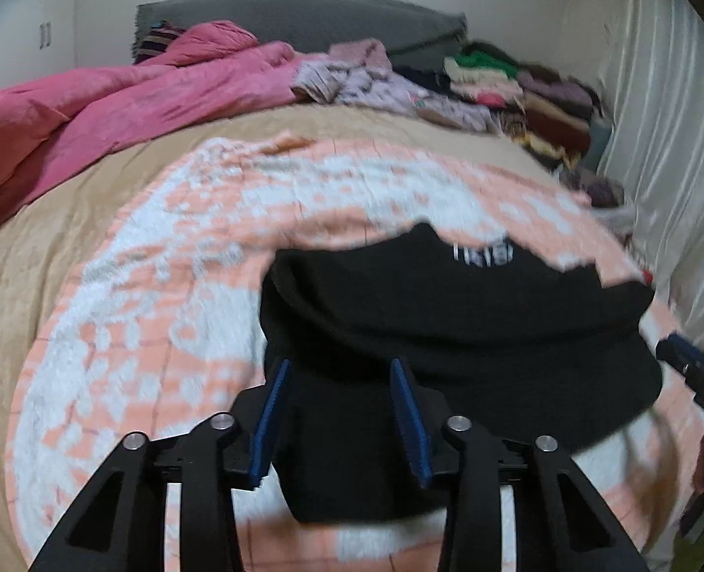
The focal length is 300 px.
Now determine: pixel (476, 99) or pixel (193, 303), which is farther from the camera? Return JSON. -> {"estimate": "pixel (476, 99)"}
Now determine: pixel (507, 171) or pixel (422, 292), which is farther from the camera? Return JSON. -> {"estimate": "pixel (507, 171)"}
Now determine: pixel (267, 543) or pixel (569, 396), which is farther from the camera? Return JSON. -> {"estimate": "pixel (569, 396)"}
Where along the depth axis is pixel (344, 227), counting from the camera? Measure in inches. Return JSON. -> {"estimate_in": 12.4}
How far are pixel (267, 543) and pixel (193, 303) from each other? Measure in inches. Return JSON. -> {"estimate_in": 7.2}
